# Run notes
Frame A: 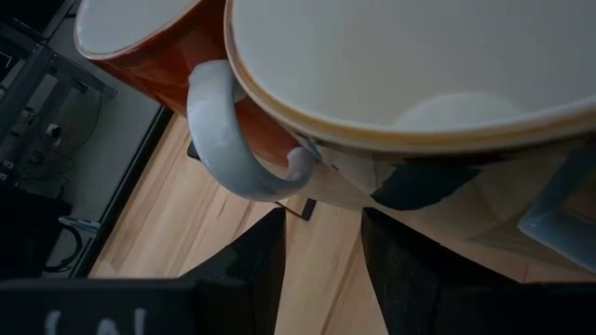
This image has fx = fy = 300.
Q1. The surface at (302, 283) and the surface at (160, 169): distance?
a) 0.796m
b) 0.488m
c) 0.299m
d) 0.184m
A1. c)

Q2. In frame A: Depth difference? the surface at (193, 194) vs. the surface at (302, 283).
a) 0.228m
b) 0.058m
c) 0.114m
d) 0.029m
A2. c)

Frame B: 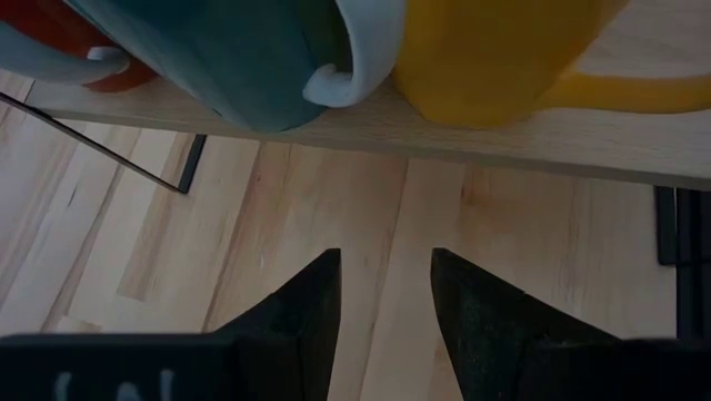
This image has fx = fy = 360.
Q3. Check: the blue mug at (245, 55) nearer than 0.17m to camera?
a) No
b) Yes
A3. b)

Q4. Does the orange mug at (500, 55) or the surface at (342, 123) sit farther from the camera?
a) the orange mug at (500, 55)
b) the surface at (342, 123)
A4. b)

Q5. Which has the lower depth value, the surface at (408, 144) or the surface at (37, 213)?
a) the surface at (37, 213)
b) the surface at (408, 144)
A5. b)

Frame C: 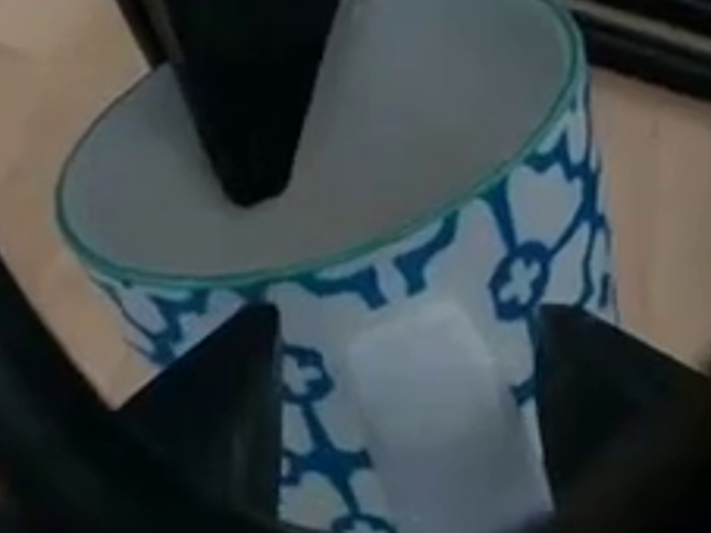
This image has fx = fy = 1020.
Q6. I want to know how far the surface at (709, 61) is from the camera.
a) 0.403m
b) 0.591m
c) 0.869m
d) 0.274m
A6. b)

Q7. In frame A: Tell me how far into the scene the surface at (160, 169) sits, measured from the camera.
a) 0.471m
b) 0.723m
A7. a)

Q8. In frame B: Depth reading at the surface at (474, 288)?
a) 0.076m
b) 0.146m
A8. a)

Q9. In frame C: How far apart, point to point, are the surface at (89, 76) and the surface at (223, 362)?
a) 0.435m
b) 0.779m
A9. a)

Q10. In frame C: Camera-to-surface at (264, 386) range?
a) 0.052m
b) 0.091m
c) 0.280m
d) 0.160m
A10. b)

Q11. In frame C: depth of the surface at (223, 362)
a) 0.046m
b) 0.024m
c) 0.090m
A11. c)

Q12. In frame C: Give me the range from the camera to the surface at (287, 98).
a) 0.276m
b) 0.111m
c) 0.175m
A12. c)

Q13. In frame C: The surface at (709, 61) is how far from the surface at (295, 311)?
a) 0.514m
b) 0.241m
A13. a)

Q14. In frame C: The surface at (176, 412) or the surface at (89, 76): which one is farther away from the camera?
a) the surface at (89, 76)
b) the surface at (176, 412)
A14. a)

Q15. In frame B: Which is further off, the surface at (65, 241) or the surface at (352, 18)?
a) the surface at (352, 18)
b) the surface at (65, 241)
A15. b)

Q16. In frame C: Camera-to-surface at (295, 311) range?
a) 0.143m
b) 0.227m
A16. a)

